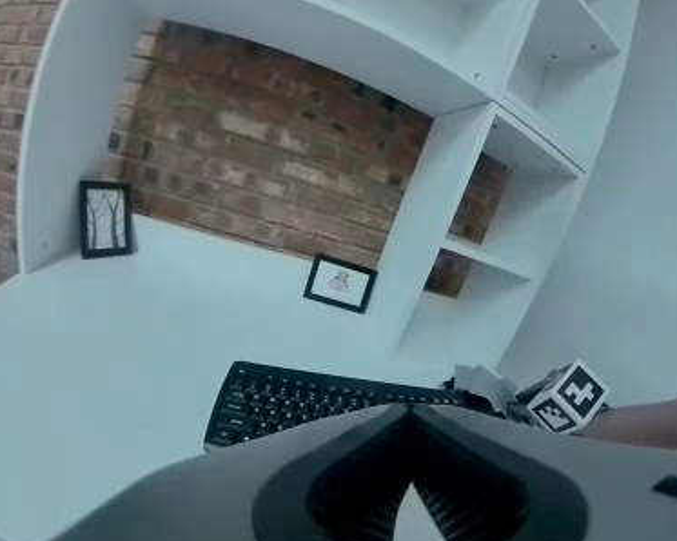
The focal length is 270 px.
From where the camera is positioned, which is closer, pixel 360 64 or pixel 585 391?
pixel 585 391

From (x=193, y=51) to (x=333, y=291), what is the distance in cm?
67.2

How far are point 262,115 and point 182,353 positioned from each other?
0.534 meters

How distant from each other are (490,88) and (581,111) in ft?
1.071

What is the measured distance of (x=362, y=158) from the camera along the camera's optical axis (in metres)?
0.672

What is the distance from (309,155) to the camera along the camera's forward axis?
65.8 centimetres

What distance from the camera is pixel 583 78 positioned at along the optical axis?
0.415 metres

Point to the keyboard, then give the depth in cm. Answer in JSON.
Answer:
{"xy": [307, 400], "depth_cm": 34.8}

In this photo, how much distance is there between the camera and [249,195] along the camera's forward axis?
67.9 centimetres

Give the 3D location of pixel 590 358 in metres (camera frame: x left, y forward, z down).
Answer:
(-0.728, 0.572, 0.271)

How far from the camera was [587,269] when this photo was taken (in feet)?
2.112

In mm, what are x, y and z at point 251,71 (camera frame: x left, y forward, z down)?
(224, 573, -459)

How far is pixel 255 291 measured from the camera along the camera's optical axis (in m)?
0.626

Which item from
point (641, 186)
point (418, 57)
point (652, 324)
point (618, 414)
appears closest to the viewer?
point (618, 414)

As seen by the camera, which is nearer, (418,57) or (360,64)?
(418,57)

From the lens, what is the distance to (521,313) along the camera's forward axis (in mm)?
529

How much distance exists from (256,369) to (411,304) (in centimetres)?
28.2

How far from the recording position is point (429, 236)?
47.0 centimetres
